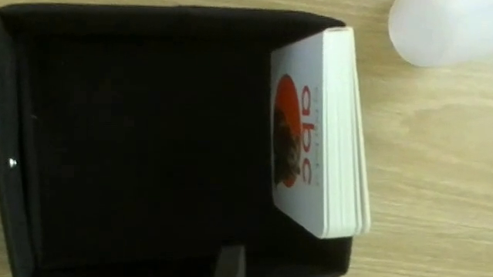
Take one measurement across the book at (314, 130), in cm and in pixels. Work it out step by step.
Physical size: about 9.2 cm
Endpoints: (307, 38), (324, 237)
Apparent size = sqrt((324 - 307)^2 + (237 - 38)^2) = 200 px
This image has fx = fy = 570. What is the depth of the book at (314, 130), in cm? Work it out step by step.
Distance from the camera = focal length * physical size / apparent size = 570 * 9.2 / 200 = 26.2 cm
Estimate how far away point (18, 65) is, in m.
0.297
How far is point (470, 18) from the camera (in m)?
0.286
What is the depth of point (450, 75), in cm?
38.3
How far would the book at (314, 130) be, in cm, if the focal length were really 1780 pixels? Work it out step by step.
Distance from the camera = focal length * physical size / apparent size = 1780 * 9.2 / 200 = 81.9 cm
